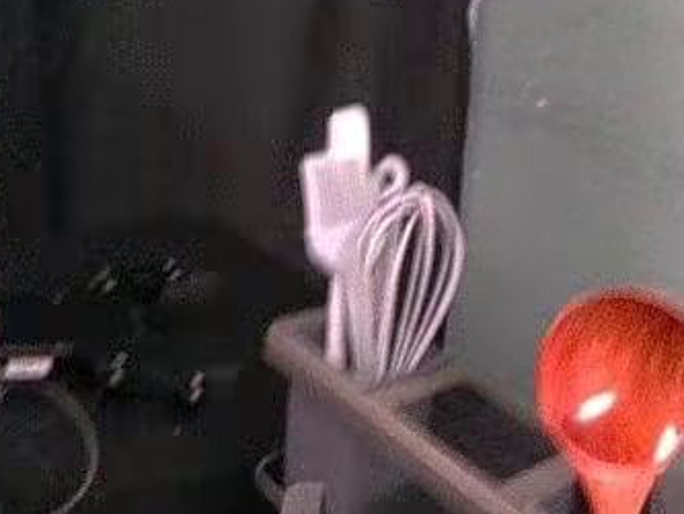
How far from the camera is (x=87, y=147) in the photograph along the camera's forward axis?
34.85 inches

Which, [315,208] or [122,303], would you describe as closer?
[315,208]

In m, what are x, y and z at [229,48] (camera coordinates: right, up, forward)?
(-0.123, 0.231, 0.900)

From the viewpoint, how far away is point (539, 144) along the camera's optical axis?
936mm

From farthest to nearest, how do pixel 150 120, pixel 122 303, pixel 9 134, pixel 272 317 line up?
pixel 150 120
pixel 9 134
pixel 272 317
pixel 122 303

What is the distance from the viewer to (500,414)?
1.110 ft

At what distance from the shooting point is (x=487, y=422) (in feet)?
1.088

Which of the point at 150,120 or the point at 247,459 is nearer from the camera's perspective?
the point at 247,459

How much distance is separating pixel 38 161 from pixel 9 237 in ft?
0.287

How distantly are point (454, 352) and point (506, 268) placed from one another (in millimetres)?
167

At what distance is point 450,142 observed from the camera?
3.285 feet

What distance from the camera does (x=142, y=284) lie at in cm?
51.2

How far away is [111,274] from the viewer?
505mm

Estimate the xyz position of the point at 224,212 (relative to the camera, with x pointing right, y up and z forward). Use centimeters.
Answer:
(-13.8, 5.4, 99.2)

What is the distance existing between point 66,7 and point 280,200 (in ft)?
1.070

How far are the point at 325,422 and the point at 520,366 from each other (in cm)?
69.4

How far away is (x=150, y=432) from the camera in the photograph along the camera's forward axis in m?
0.581

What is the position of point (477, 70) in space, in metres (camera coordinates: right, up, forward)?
(0.170, 0.233, 0.989)

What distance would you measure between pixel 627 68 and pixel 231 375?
575mm

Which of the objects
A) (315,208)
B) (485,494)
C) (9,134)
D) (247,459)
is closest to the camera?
(485,494)

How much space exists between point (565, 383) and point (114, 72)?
2.289ft

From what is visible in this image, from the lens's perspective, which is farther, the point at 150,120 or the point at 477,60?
the point at 477,60

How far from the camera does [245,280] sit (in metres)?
0.831
